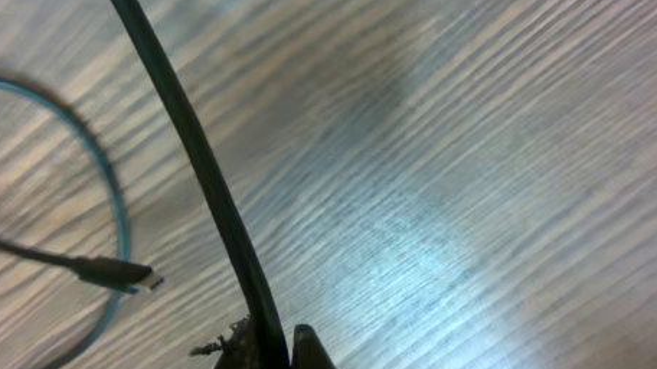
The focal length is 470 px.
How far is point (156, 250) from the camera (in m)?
0.196
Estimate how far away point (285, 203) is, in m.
0.190
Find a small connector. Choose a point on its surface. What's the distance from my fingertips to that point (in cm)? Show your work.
Where the fingertips would meet: at (285, 346), depth ≈ 9.5 cm
Small connector: at (120, 276), depth ≈ 19.9 cm
Ahead = object depth - fingertip depth = 19.9 - 9.5 = 10.4 cm
Right of the fingertips ≈ -7.1 cm
Down from the fingertips ≈ 0.9 cm
Straight-line distance = √(ahead² + right² + down²) = √(10.4² + (-7.1)² + 0.9²) = 12.6 cm
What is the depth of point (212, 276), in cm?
20.1
